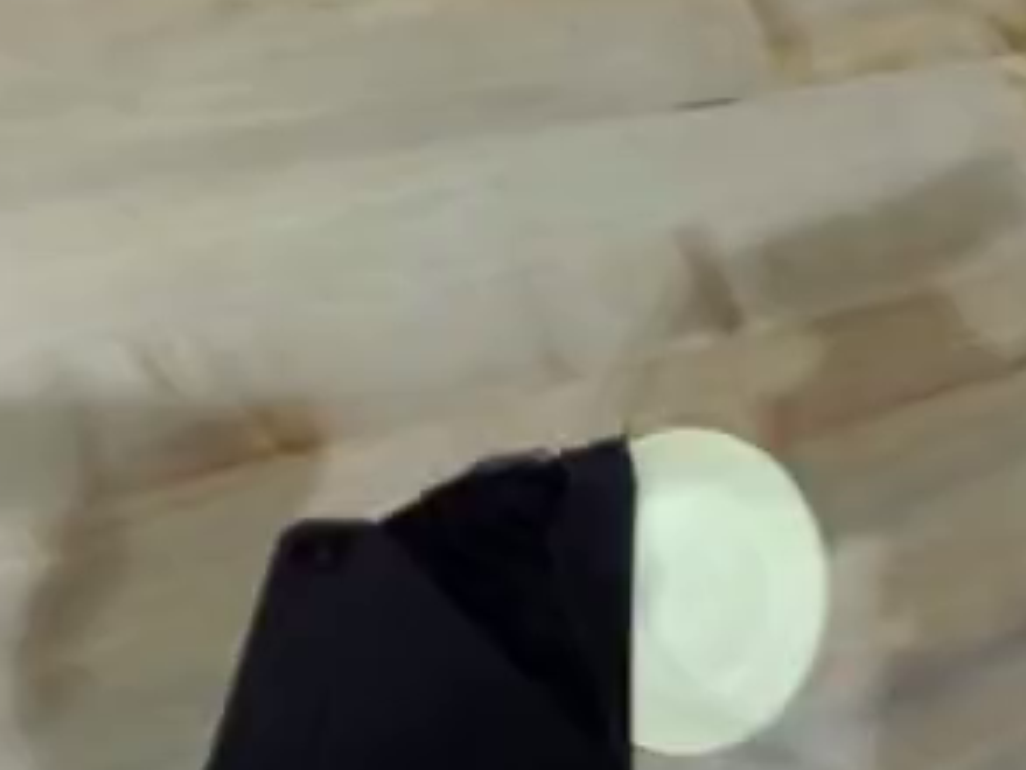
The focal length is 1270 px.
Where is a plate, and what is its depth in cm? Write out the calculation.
Location: (726, 586)
Edge pixels: (727, 434), (731, 746)
Apparent size = sqrt((731 - 727)^2 + (746 - 434)^2) = 312 px
True size: about 11.3 cm
Distance = focal length * true size / apparent size = 1270 * 11.3 / 312 = 46.0 cm
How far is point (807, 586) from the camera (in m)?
0.48
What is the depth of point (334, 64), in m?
0.43
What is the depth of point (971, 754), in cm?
51.6
